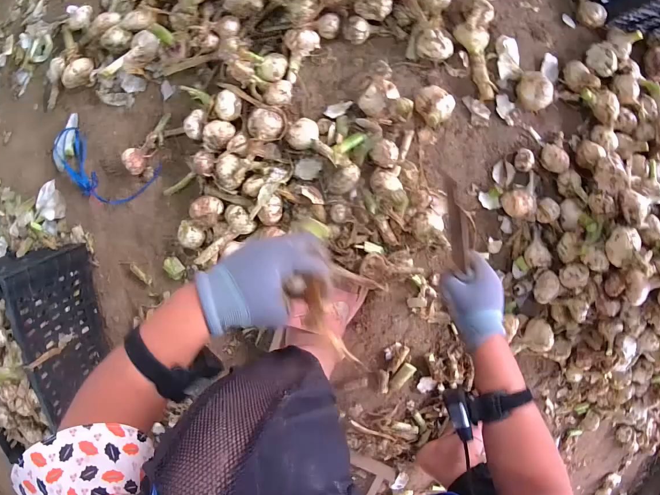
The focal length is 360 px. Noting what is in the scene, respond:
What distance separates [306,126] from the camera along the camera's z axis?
1.538 feet

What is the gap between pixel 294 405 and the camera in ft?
0.718

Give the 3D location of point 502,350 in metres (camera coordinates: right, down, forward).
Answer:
(0.207, 0.120, 0.375)

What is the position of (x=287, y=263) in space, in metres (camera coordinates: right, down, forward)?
(-0.040, 0.015, 0.330)

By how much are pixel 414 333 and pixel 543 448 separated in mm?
305

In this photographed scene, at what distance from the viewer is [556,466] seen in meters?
0.264

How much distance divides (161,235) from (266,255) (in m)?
0.322

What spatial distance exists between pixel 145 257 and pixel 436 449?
62.6cm

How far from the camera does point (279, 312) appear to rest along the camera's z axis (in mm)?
328

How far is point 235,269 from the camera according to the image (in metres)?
0.323

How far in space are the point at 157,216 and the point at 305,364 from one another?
372 millimetres

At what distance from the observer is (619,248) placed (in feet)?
1.297

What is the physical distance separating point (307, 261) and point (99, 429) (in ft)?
0.775

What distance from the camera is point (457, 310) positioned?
0.404m

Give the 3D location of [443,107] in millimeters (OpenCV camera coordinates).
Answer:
(151, -196, 442)

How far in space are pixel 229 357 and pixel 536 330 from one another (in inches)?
21.36

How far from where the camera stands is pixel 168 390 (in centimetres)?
28.5

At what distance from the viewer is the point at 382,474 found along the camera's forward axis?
0.602 metres
